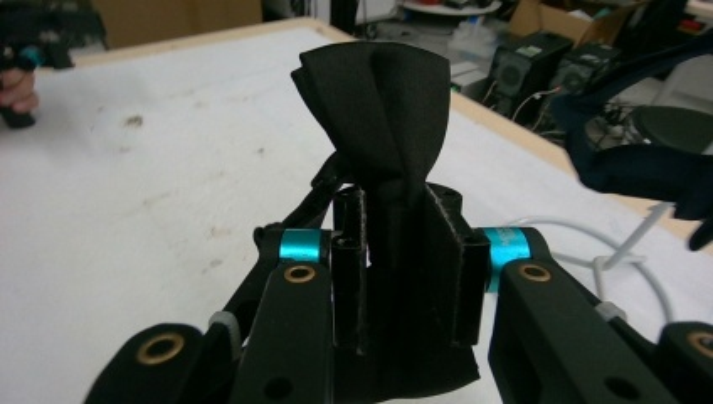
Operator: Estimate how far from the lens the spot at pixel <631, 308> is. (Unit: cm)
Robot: 27.1cm.
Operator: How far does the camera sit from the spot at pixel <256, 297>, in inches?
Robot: 2.8in.
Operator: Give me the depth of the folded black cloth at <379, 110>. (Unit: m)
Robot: 0.101m.
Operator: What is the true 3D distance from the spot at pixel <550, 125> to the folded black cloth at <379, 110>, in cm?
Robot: 173.4cm.
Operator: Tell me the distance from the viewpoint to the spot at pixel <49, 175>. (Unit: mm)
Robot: 336mm.
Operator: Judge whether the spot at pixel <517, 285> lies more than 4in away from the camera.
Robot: No.
